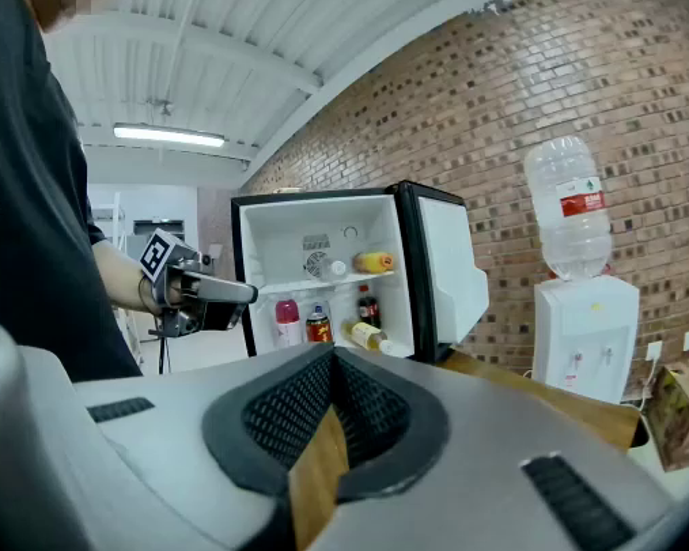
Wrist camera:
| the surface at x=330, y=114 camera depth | 1.50 m |
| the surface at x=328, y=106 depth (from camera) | 1.50 m |
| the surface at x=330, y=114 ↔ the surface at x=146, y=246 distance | 1.89 m |
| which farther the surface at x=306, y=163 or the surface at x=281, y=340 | The surface at x=306, y=163 |
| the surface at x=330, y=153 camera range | 1.58 m |
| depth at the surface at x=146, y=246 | 0.24 m |
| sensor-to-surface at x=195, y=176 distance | 2.51 m |
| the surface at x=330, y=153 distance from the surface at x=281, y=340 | 1.61 m |
